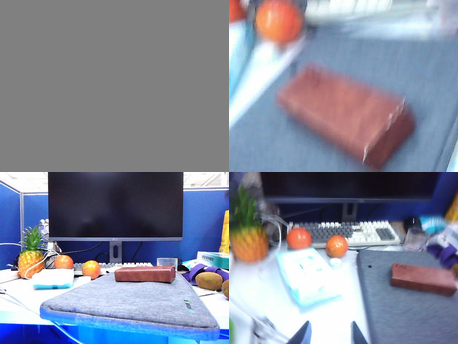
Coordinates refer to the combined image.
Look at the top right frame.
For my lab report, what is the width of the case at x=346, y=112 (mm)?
The span of the case at x=346, y=112 from edge to edge is 67 millimetres.
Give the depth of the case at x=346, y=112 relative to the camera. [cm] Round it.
From where the picture was taken, the case at x=346, y=112 is about 33 centimetres away.
